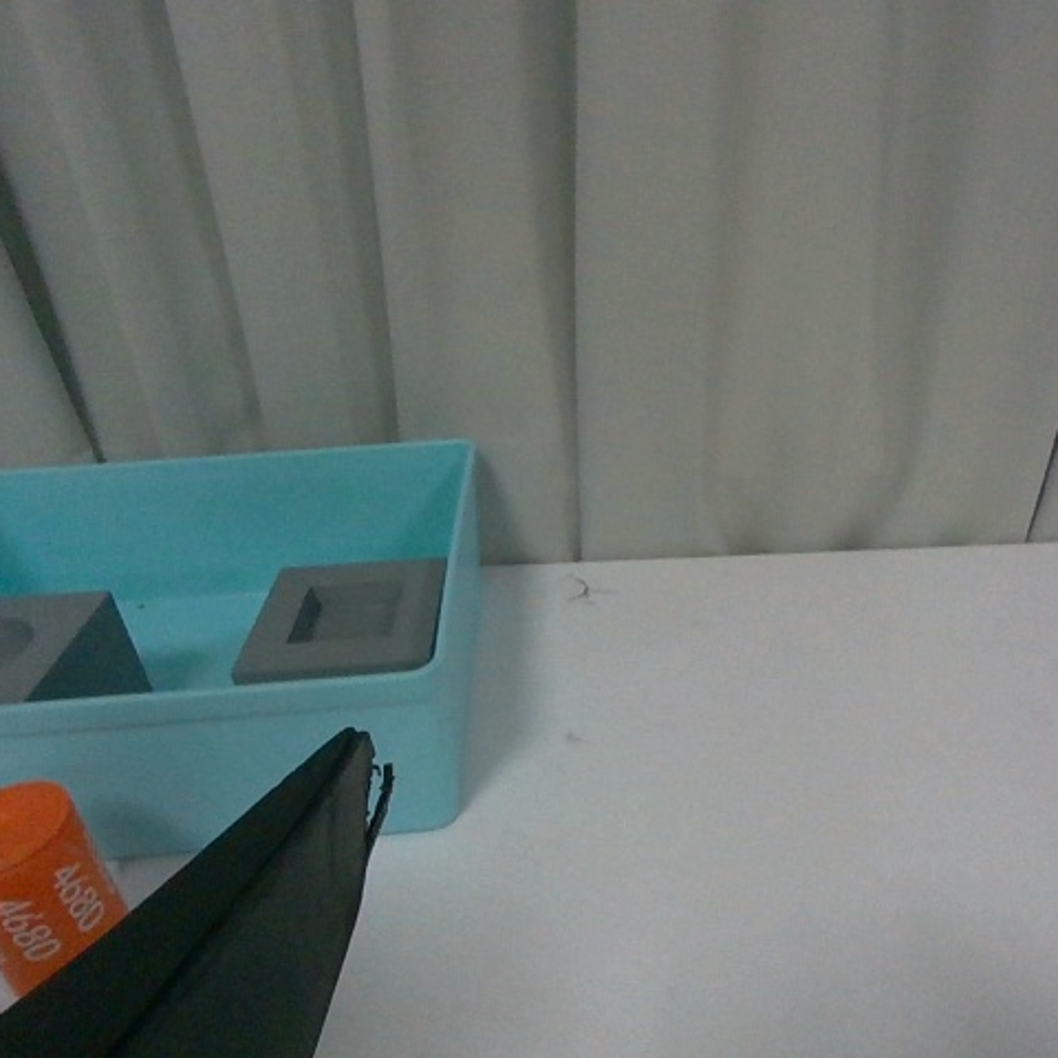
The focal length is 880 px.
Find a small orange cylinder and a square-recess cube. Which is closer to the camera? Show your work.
Small orange cylinder: at (16, 860), depth ≈ 31.2 cm
Square-recess cube: at (353, 618), depth ≈ 44.8 cm
Depths: 31.2 < 44.8
Answer: small orange cylinder
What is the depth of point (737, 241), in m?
0.50
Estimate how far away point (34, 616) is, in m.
0.44
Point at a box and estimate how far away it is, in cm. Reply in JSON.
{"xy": [192, 750], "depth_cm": 37.3}
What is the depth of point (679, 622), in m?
0.56
